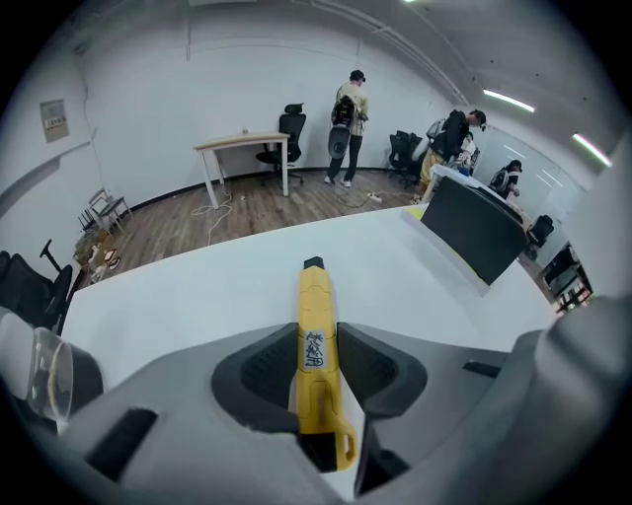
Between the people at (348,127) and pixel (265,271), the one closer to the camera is pixel (265,271).
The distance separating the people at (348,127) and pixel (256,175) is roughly 160 cm.
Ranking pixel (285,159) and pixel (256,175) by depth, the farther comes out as pixel (256,175).
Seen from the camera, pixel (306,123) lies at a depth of 199 cm.
